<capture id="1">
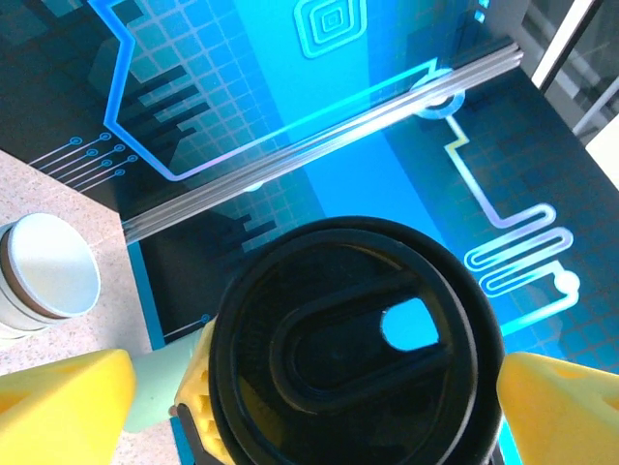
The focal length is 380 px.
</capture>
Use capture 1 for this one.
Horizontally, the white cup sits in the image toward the left.
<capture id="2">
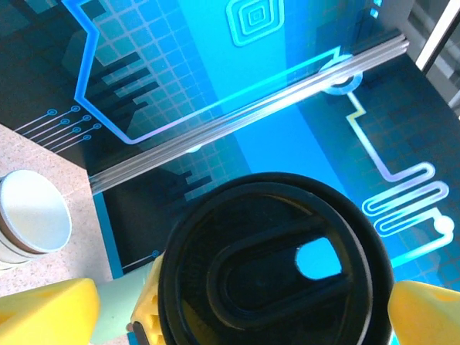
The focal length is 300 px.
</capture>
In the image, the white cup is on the left.
